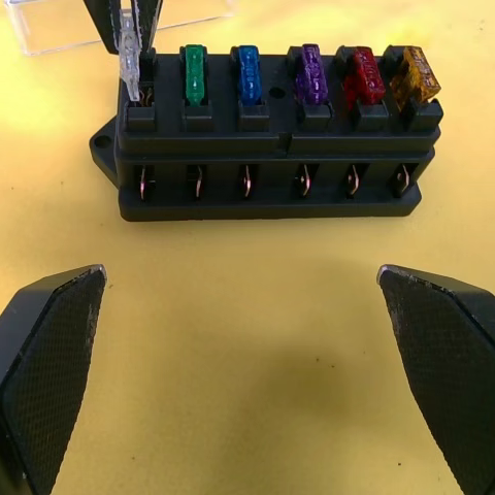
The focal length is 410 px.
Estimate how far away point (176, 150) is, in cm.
11.3
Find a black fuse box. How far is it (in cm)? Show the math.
Location: (276, 159)
Edges: (94, 135), (438, 129)
Span in the image = √((438 - 94)² + (135 - 129)²) = 344 px
Physical span ≈ 10.5 cm
Distance = focal length × physical span / span in the image = 410 × 10.5 / 344 = 12.5 cm
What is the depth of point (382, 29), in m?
0.183
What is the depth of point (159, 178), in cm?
11.8
